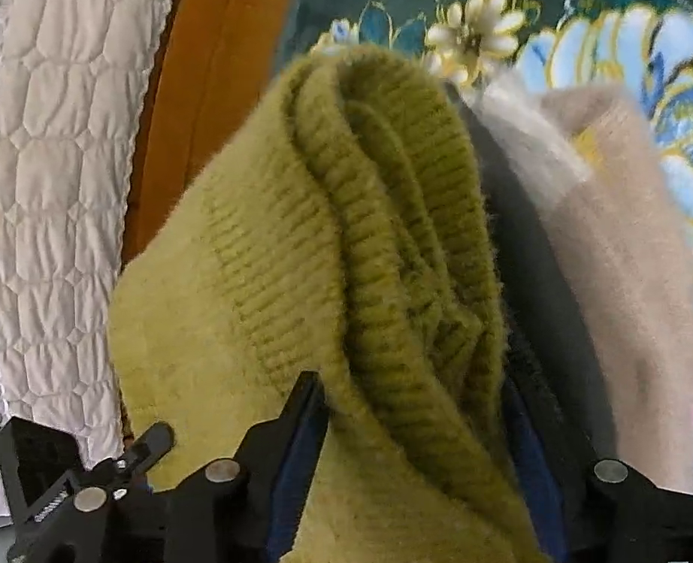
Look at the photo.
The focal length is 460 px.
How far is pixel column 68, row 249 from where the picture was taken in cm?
39.6 cm
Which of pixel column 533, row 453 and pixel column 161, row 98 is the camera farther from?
pixel column 161, row 98
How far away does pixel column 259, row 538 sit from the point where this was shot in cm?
6.4 cm
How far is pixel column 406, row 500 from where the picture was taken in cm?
10.5 cm
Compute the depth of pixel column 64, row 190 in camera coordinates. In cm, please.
37.1 cm
